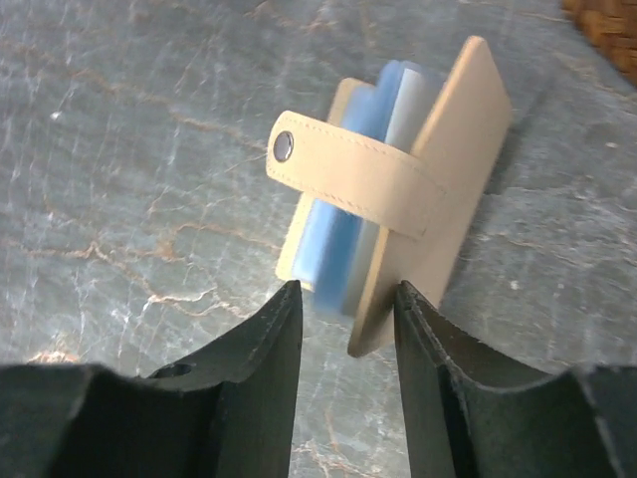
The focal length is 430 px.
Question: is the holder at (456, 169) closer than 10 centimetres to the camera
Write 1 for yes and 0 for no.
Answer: 0

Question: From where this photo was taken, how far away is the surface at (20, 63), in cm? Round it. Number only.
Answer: 27

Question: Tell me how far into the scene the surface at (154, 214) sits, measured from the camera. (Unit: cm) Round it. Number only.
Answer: 24

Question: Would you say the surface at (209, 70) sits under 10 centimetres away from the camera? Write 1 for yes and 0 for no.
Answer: 0

